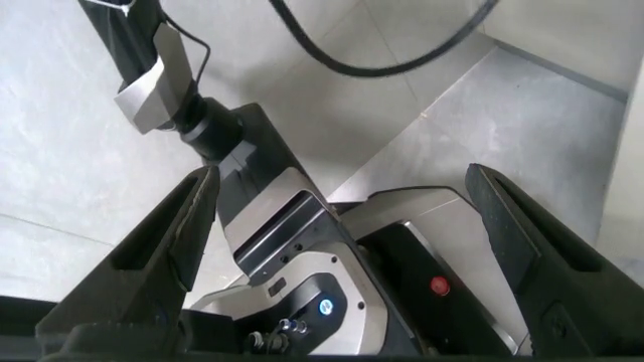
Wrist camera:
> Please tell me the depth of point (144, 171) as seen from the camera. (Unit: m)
0.591
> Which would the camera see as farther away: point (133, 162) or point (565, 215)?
point (565, 215)
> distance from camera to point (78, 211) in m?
0.589
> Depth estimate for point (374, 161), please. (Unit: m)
0.953
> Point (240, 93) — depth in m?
0.667
